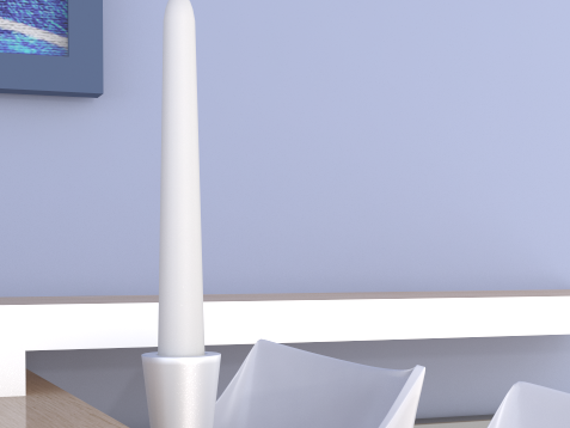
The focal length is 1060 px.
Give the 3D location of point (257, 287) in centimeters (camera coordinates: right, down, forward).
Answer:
(-5, 14, 202)

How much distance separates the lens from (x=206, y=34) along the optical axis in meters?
2.00

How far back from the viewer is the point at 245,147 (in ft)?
6.63

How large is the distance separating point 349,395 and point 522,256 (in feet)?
3.52

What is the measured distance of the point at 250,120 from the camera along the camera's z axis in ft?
6.66

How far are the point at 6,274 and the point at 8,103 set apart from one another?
300 mm

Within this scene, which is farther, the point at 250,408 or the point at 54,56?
the point at 54,56

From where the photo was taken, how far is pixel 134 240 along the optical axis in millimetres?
1931

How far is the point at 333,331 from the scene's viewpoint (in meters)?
1.57

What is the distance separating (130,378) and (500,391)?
0.79 m

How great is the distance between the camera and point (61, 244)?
1.88 meters

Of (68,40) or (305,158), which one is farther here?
(305,158)

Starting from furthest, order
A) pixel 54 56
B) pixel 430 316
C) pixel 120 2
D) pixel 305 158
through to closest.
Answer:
1. pixel 305 158
2. pixel 120 2
3. pixel 54 56
4. pixel 430 316

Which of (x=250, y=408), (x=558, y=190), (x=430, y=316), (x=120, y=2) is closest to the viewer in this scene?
(x=250, y=408)

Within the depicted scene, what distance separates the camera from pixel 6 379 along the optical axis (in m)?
1.38

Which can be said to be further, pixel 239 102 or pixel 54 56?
pixel 239 102

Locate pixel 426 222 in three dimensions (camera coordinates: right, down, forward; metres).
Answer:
(0.28, 0.02, 2.16)

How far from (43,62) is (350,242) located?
69cm

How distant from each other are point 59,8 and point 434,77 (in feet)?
2.55

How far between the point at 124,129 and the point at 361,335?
63 cm

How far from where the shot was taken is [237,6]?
6.66 ft

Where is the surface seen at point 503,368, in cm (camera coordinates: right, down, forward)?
(46, 32, 222)

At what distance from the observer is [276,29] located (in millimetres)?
2060
